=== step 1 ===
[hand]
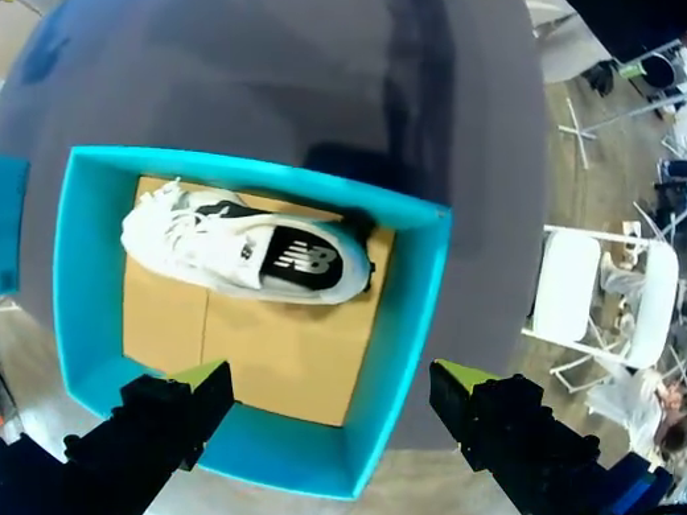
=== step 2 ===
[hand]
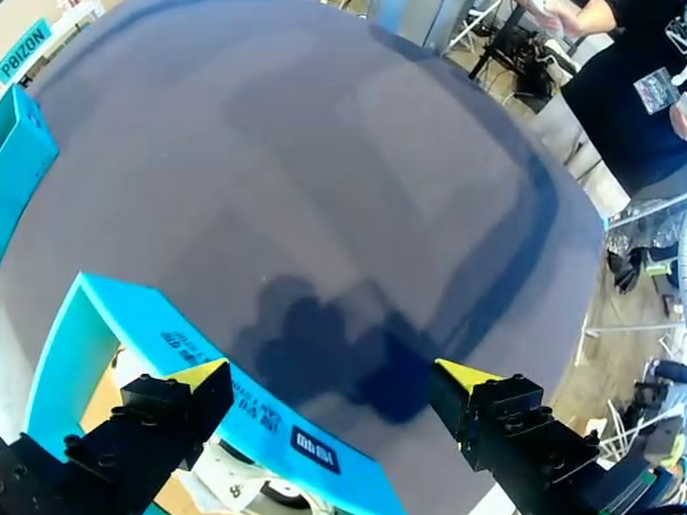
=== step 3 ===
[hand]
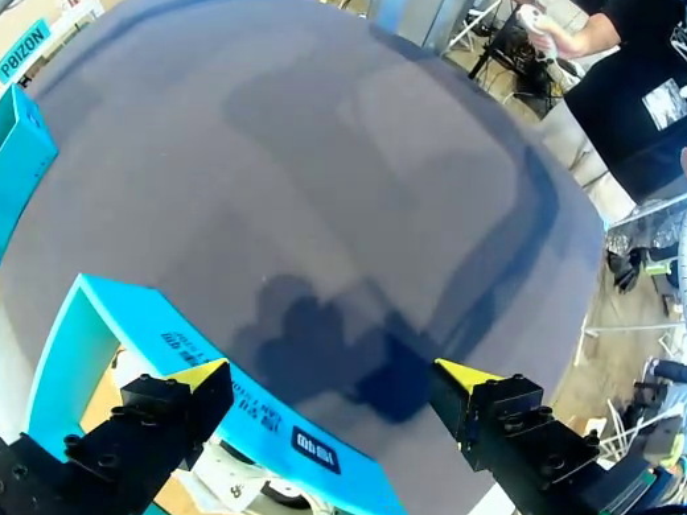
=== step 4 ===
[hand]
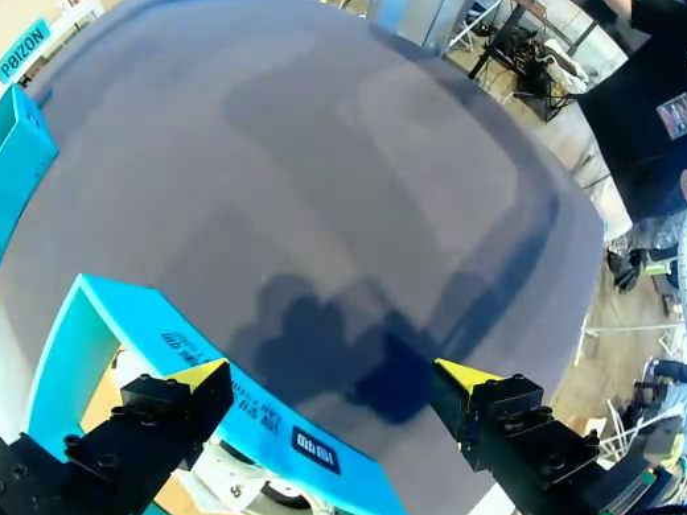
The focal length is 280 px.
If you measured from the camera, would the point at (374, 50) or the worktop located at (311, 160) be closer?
The worktop located at (311, 160)
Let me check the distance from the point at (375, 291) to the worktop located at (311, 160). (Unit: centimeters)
Approx. 19.0 cm
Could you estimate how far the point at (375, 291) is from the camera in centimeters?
Approx. 33.4 cm
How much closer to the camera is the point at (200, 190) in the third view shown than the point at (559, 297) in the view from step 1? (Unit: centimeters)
42.1 cm
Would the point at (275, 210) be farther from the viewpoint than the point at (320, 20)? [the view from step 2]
No
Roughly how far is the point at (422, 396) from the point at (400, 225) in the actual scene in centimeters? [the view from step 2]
Approx. 22.4 cm
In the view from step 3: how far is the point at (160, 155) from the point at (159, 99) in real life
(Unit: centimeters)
Approx. 13.1 cm
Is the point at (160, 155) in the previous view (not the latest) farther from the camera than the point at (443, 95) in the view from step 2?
No
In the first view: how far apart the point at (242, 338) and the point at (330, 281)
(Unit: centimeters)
Approx. 14.5 cm
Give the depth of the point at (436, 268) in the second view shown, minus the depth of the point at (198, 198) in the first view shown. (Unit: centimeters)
8.6 cm
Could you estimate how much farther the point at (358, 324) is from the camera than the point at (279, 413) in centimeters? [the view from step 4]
Approx. 7.0 cm
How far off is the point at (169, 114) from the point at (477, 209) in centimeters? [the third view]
Approx. 50.6 cm
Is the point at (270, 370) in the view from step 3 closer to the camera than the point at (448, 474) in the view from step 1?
Yes
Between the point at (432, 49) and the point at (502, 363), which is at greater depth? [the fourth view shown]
The point at (432, 49)
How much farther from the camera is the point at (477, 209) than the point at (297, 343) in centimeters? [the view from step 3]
Approx. 7.0 cm
